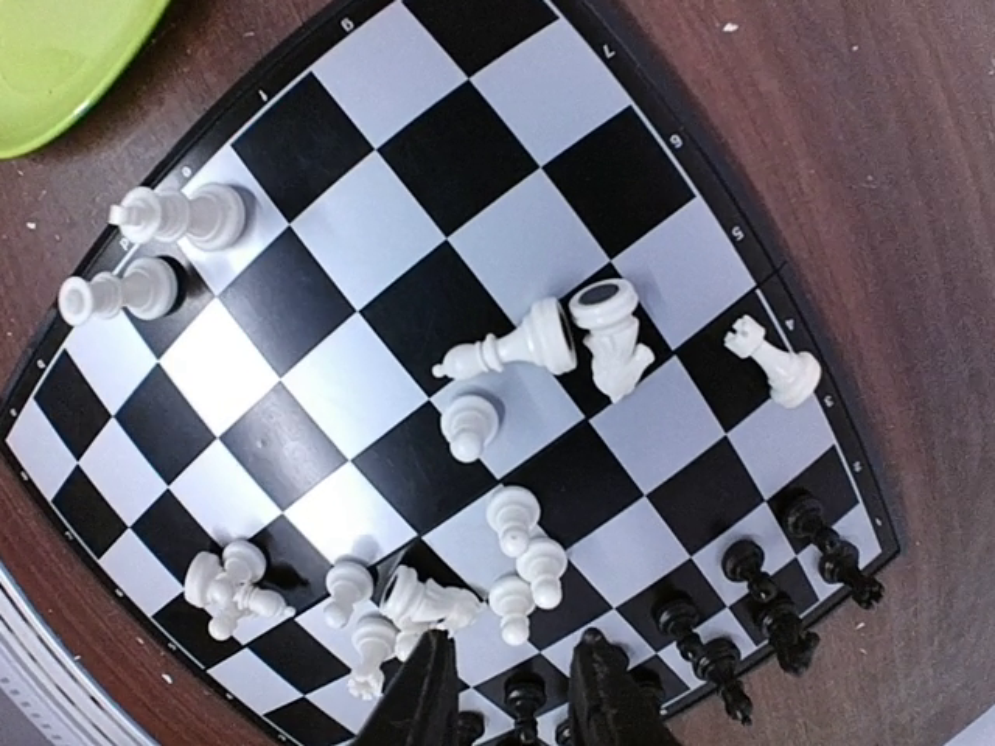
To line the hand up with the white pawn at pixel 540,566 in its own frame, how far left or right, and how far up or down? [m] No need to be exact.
0.01 to the right and 0.03 down
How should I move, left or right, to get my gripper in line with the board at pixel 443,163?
left
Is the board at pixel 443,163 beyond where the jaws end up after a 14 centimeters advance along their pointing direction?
No
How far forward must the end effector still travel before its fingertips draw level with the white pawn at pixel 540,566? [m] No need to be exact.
0.05
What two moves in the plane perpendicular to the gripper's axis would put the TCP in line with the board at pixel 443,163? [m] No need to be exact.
0.02 to the left and 0.08 up
